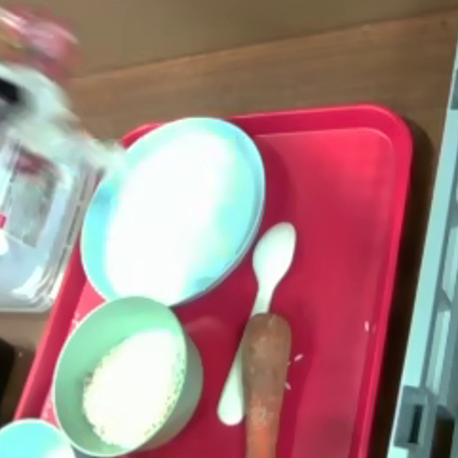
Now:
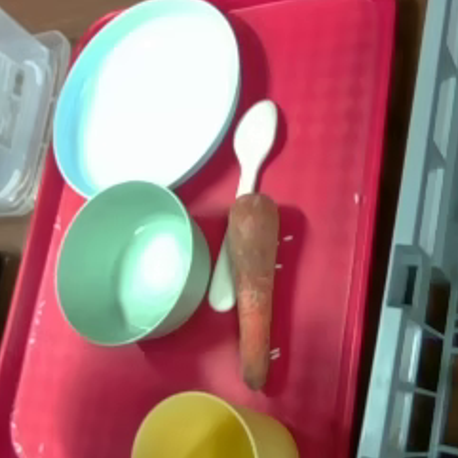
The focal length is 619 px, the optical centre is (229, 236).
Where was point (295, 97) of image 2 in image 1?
[314, 223]
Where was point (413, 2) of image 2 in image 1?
[428, 144]
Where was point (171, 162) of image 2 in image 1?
[190, 274]
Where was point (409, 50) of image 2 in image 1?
[420, 189]
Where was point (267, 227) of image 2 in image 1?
[279, 347]
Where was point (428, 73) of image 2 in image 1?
[439, 215]
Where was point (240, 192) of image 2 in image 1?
[255, 311]
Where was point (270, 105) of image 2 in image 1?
[290, 228]
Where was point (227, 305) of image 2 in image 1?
[235, 420]
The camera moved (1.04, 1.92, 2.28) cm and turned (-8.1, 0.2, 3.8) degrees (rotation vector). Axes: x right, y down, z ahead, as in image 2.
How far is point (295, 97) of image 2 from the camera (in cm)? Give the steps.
In image 1: (314, 223)
Lens distortion: small
Without the rotation = (314, 223) rotated by (8.1, -0.2, -3.8) degrees = (309, 129)
Shift in y = 129 − 97 = 32 px
Pixels from centre = 129 − 236 = -107 px
Depth = (focal length × move down − pixels from centre × move ahead) / shift = (619 × 1.92 − (-107) × 2.28) / 32 = (1188.48 − (-243.96)) / 32 = 1432.44 / 32 = 44.8 cm
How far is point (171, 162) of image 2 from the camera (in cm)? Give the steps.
In image 1: (190, 274)
Lens distortion: small
Without the rotation = (190, 274) rotated by (8.1, -0.2, -3.8) degrees = (187, 189)
Shift in y = 189 − 162 = 27 px
Pixels from centre = 189 − 236 = -47 px
Depth = (focal length × move down − pixels from centre × move ahead) / shift = (619 × 1.92 − (-47) × 2.28) / 27 = (1188.48 − (-107.16)) / 27 = 1295.64 / 27 = 48.0 cm
